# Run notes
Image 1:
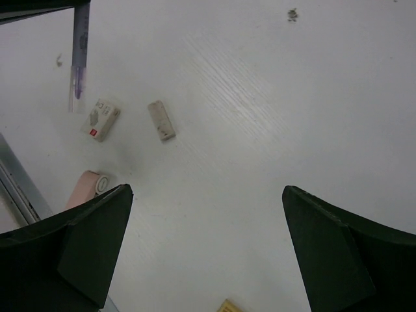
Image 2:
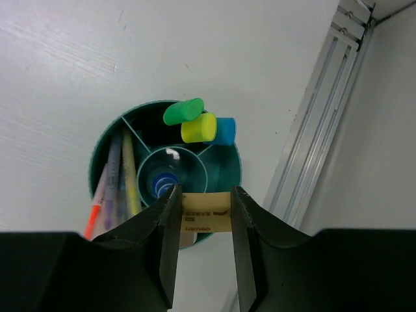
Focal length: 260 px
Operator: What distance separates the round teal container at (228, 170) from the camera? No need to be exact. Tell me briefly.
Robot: Roughly 29 cm.
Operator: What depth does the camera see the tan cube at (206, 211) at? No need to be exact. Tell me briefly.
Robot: 14 cm.
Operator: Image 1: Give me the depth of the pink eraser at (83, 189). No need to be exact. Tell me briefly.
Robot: Estimated at 32 cm.
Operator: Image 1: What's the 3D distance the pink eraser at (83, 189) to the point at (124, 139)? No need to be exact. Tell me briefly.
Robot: Around 9 cm.
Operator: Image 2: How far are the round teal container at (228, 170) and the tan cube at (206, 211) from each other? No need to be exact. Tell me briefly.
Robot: They're about 15 cm apart.
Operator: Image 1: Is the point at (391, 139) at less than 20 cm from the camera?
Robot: No.
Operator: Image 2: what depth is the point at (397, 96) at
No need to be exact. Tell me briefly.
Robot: Somewhere near 37 cm.
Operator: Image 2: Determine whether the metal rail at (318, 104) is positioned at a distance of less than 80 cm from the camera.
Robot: Yes.
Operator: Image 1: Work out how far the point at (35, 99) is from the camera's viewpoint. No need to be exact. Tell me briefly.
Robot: Estimated at 39 cm.
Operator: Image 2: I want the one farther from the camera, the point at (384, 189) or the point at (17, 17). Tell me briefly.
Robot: The point at (384, 189) is further.
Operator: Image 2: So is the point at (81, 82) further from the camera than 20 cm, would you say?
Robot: Yes.
